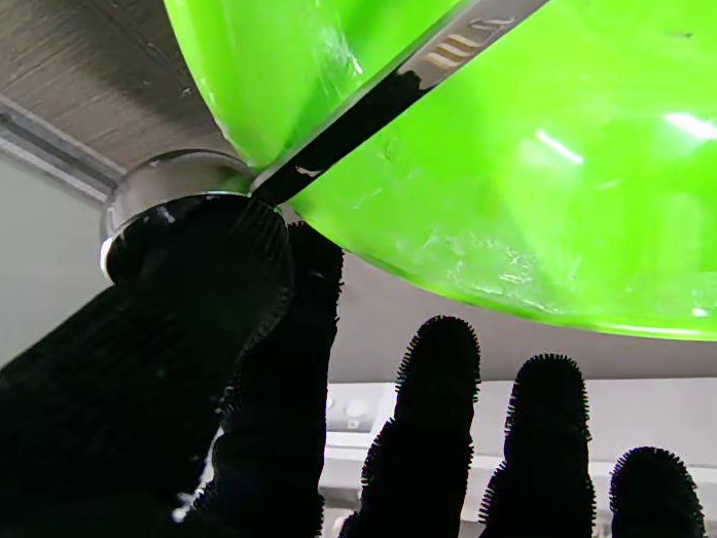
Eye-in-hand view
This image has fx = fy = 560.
Tell me the distance from the camera to the surface at (666, 5).
Answer: 11.1 centimeters
Tell me the distance from the camera to the surface at (500, 98).
Answer: 12.4 centimeters
Tell me the distance from the camera to the surface at (655, 90).
Answer: 12.5 centimeters
Tell me the distance from the camera to the surface at (685, 245).
Answer: 13.3 centimeters
Tell me the distance from the camera to the surface at (363, 302).
Answer: 31.7 centimeters
Tell me the distance from the camera to the surface at (621, 82).
Answer: 12.5 centimeters
How far is the surface at (390, 284) from where the picture was taken?
Answer: 28.4 centimeters
distance from the surface at (666, 5) to the surface at (500, 98)?
Answer: 3.6 centimeters
